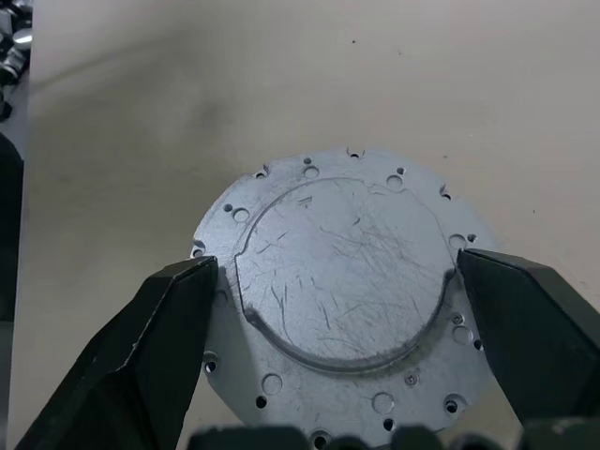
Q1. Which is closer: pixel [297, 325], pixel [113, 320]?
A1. Weighing pixel [297, 325] against pixel [113, 320] for camera distance, the nearer is pixel [113, 320].

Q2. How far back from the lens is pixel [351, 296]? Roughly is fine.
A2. The distance from the camera to pixel [351, 296] is 0.09 metres.

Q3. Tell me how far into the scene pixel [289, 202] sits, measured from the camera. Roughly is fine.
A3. From where the picture was taken, pixel [289, 202] is about 0.11 metres away.

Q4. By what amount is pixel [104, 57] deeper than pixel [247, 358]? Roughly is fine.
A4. The depth of pixel [104, 57] exceeds that of pixel [247, 358] by 0.14 metres.

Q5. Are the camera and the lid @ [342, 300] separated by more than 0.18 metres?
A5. no

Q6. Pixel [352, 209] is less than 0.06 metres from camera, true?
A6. no

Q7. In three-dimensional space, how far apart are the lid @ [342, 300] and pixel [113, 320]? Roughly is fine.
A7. The vector from the lid @ [342, 300] to pixel [113, 320] has a length of 0.05 metres.

